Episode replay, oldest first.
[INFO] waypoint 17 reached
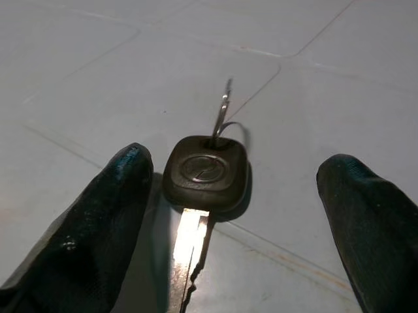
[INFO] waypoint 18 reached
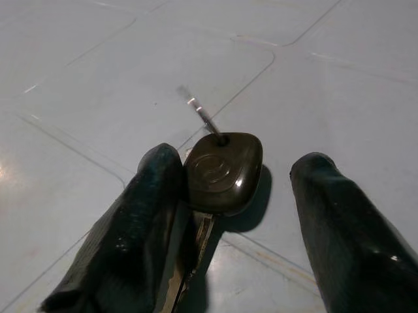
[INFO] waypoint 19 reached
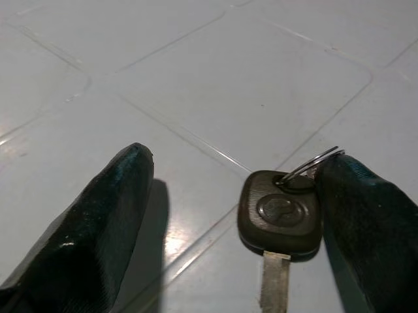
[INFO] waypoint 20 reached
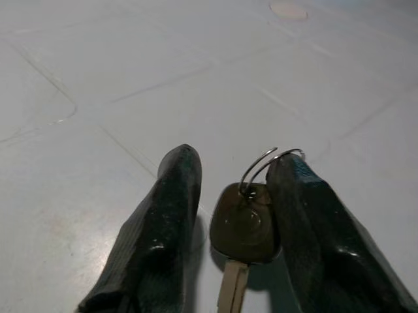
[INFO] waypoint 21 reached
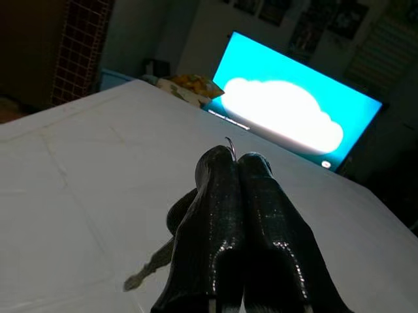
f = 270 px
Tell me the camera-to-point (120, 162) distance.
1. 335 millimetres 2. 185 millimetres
1
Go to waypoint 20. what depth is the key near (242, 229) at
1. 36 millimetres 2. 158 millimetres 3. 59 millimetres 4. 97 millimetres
4
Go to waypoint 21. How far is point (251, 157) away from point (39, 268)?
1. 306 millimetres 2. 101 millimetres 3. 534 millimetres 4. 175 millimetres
4
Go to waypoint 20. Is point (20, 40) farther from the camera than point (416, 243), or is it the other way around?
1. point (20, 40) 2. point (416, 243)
1
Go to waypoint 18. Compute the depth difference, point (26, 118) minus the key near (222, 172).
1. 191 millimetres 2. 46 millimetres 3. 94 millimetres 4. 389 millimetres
2
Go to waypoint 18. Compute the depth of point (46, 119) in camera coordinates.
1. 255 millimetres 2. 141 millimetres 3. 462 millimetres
2
